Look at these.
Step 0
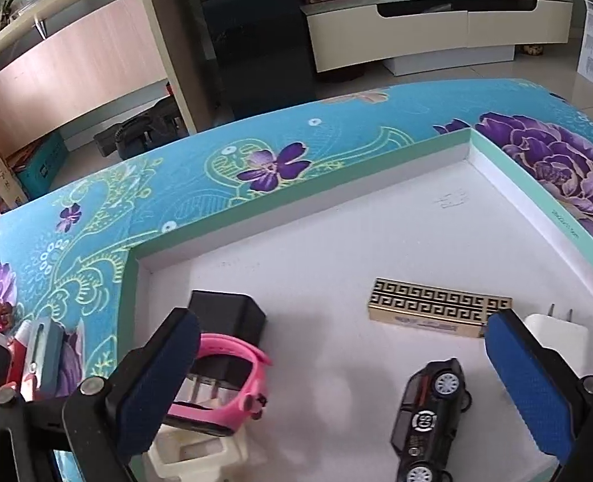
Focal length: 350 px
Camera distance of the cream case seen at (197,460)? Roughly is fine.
14 cm
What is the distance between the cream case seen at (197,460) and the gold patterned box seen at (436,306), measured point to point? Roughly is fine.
15 cm
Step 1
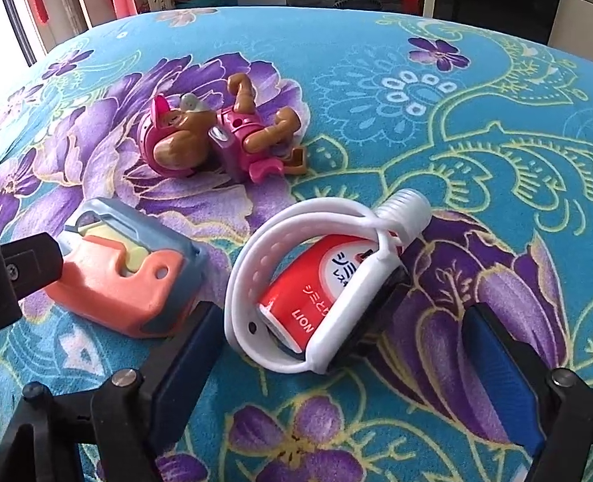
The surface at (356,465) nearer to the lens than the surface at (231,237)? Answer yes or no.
yes
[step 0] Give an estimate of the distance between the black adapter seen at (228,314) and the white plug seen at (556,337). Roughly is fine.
17 cm
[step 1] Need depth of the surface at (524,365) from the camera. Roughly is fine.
7 cm
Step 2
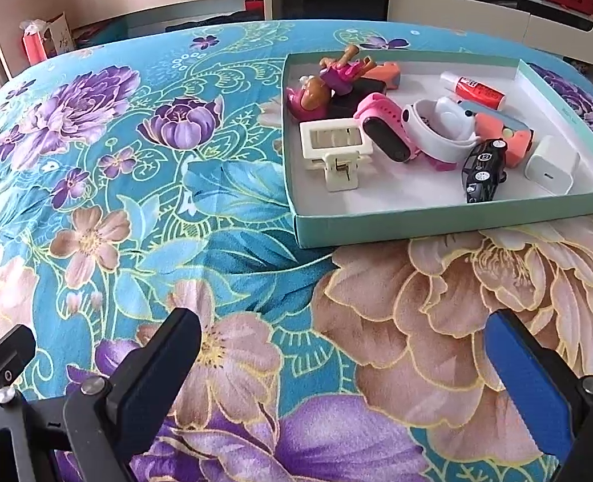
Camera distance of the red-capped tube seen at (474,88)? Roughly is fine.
30 cm
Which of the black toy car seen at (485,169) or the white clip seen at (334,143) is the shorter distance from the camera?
the black toy car
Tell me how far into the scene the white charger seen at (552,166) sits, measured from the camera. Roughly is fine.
22 cm
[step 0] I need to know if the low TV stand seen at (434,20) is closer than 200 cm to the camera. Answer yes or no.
yes
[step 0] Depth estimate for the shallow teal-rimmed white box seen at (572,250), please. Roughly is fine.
17 cm
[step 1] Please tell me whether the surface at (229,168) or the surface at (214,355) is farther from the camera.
the surface at (229,168)
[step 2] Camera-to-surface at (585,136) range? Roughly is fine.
25 cm
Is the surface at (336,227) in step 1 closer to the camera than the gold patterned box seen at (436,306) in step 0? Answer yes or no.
yes
